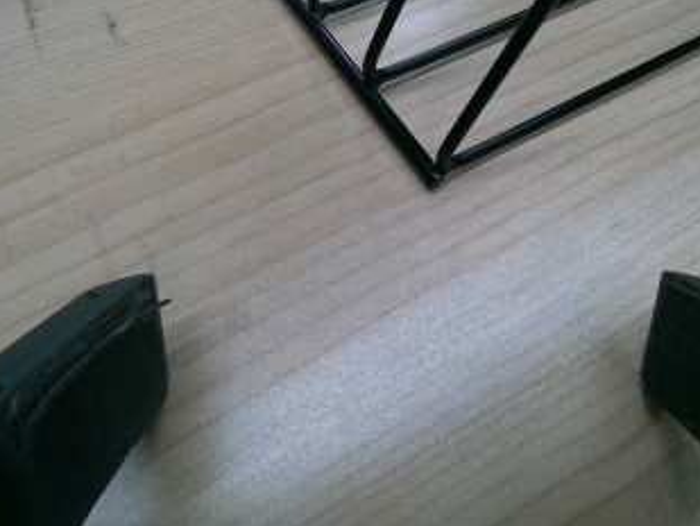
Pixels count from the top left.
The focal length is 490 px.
- lens-to-surface at (241, 125) distance: 0.126 metres.
- camera-to-surface at (155, 459) distance: 0.092 metres.
- nearer to lens (the surface at (91, 193) / the surface at (481, 400)): The surface at (481, 400).
- nearer to lens (the surface at (678, 250) / the surface at (1, 71)): The surface at (678, 250).
